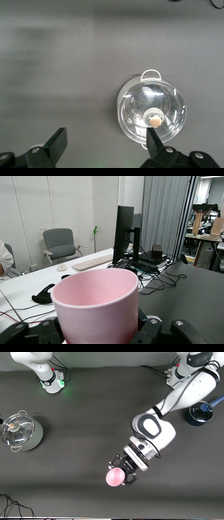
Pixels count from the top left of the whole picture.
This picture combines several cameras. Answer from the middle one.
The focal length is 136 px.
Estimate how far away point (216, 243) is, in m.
2.159
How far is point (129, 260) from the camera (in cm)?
115.1
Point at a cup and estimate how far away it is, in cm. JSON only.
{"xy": [96, 305], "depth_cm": 8.5}
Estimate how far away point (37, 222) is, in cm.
190.2
